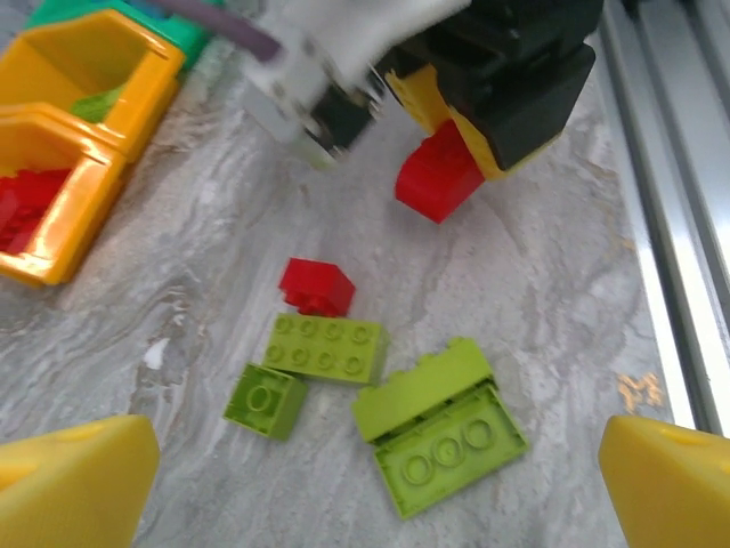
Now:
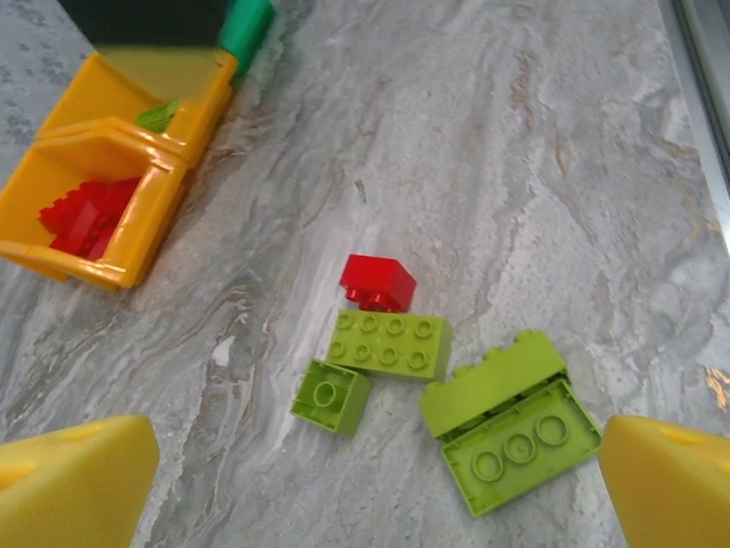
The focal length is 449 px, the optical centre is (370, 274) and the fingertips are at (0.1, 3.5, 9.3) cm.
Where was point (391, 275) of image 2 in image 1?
[331, 280]
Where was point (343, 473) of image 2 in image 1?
[276, 478]
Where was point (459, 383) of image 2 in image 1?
[392, 387]
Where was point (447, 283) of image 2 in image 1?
[386, 290]
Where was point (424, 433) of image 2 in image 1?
[358, 437]
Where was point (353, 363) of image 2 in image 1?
[289, 367]
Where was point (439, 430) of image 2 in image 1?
[372, 435]
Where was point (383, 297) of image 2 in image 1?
[322, 302]
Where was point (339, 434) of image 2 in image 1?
[273, 439]
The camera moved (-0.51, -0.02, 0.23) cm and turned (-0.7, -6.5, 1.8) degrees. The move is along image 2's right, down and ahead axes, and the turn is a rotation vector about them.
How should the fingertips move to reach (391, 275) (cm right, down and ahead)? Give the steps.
Match in image 1: (331, 280)
Lens distortion: small
With the camera's turn undone = (331, 280) rotated by (0.7, 6.5, -1.8) degrees = (382, 275)
Shift in x = 382 − 391 = -9 px, too small to triangulate
Depth ≈ 23.8 cm
Right of the camera = (x − centre x) × depth ÷ focal length = (391 − 370) × 23.8 ÷ 449 = 1.1 cm
Down from the camera = (y − centre y) × depth ÷ focal length = (275 − 274) × 23.8 ÷ 449 = 0.1 cm
Offset = (right, down, depth) − fingertips = (1.1, 0.1, 23.8) − (0.1, 3.5, 9.3) = (1.0, -3.4, 14.5) cm
Would the fingertips close on that exact spot? no
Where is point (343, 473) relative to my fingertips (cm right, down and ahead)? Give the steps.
Match in image 1: (276, 478)
Lens distortion: small
With the camera's turn undone = (276, 478) rotated by (0.7, 6.5, -1.8) degrees = (335, 470)
Shift in x = 335 − 343 = -8 px, too small to triangulate
Depth ≈ 23.5 cm
Right of the camera = (x − centre x) × depth ÷ focal length = (343 − 370) × 23.5 ÷ 449 = -1.4 cm
Down from the camera = (y − centre y) × depth ÷ focal length = (473 − 274) × 23.5 ÷ 449 = 10.4 cm
Offset = (right, down, depth) − fingertips = (-1.4, 10.4, 23.5) − (0.1, 3.5, 9.3) = (-1.5, 6.9, 14.2) cm
Would the fingertips close on that exact spot? no
